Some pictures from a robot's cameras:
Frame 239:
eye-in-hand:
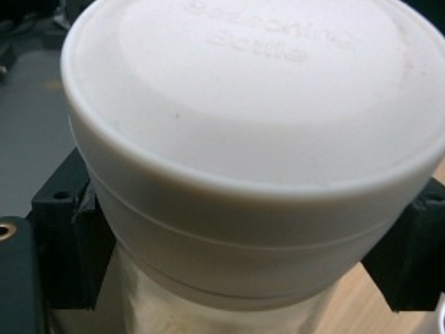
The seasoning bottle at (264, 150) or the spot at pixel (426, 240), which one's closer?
the seasoning bottle at (264, 150)
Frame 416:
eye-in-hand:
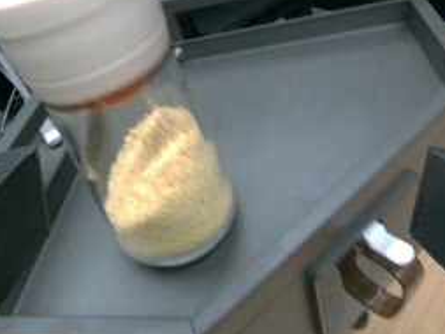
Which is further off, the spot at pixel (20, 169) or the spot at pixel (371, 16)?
the spot at pixel (371, 16)
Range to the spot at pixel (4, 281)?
72 mm
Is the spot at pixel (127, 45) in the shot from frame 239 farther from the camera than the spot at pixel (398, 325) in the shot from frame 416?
nope
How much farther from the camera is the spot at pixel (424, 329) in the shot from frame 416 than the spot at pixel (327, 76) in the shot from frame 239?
189 mm
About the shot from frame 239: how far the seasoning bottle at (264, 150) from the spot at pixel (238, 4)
37 mm
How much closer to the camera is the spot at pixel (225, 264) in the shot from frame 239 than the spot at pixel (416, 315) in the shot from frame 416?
197 mm
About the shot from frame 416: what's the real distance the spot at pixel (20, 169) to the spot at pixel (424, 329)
267 mm
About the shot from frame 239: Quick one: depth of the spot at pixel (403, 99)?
62 mm
